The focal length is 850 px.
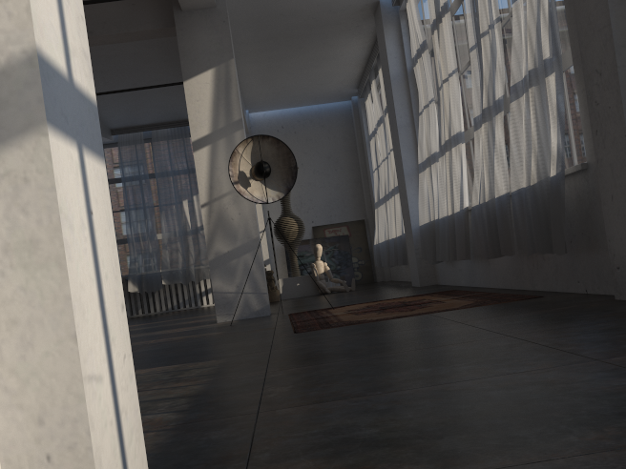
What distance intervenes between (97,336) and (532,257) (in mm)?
5881

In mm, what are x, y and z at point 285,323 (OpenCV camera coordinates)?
(-234, 774, 7310)

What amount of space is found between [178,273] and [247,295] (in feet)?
26.7

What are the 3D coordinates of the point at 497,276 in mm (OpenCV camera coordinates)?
(1787, 411, 8107)

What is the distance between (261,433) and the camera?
7.44 feet

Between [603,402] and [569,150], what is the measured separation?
4317 mm

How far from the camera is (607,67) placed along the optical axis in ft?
15.1

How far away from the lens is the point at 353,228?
60.2 feet

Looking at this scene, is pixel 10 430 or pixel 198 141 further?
pixel 198 141

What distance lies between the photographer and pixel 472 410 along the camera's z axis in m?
2.15

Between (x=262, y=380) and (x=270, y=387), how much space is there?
249mm

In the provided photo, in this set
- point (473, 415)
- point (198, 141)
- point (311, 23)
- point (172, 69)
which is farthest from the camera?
point (172, 69)

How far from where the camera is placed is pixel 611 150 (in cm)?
469

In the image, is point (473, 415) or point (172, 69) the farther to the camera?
point (172, 69)

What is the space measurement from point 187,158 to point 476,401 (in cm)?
1622

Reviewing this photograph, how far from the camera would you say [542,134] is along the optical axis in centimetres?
582

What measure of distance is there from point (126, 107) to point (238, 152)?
309 inches

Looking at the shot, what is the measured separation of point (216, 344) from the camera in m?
5.95

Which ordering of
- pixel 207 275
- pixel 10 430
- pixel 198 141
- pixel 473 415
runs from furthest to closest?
pixel 207 275 → pixel 198 141 → pixel 473 415 → pixel 10 430

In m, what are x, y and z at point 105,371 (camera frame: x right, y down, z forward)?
(-0.35, 0.23, 1.42)

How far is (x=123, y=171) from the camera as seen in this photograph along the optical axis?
18.0 m

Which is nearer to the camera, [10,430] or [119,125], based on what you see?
[10,430]

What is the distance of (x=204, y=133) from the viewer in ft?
30.9
